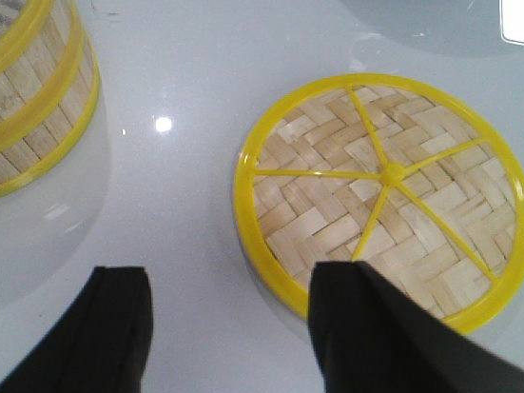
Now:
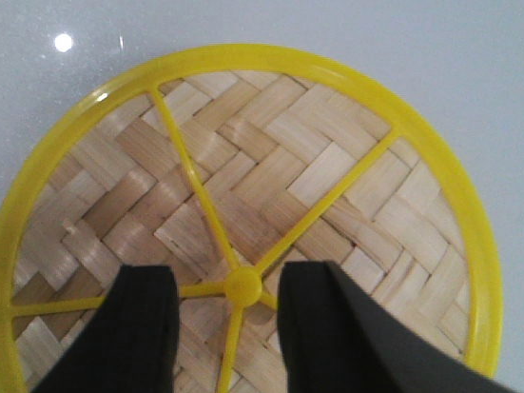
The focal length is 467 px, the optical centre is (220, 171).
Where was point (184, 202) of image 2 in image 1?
[362, 137]
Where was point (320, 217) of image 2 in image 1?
[436, 161]
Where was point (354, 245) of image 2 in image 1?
[453, 180]
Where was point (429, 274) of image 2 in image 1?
[492, 210]
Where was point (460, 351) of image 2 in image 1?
[505, 258]
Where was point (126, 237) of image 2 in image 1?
[327, 146]
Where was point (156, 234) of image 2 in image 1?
[344, 148]
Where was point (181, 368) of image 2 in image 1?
[347, 212]
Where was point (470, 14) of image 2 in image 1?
out of view
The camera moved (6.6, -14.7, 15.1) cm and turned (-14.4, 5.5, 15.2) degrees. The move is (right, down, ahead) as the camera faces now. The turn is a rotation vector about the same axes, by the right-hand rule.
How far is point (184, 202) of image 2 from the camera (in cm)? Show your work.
Same point in image 1: (362, 137)
Lens distortion: small
Corrected for the turn = (362, 137) rotated by (14.4, -5.5, -15.2) degrees = (291, -15)
Disparity in y = -15 - 202 = -217 px
Pixels from centre = -15 - 171 = -186 px
Depth = (focal length × move down - pixels from centre × move ahead) / disparity = (467 × (-14.7) - (-186) × 15.1) / (-217) = (-6864.9 - (-2808.6)) / (-217) = -4056.3 / (-217) = 18.7 cm
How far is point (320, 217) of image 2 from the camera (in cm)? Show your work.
Same point in image 1: (436, 161)
Lens distortion: small
Corrected for the turn = (436, 161) rotated by (14.4, -5.5, -15.2) degrees = (368, -8)
Disparity in y = -8 - 217 = -225 px
Pixels from centre = -8 - 171 = -179 px
Depth = (focal length × move down - pixels from centre × move ahead) / disparity = (467 × (-14.7) - (-179) × 15.1) / (-225) = (-6864.9 - (-2702.9)) / (-225) = -4162 / (-225) = 18.5 cm
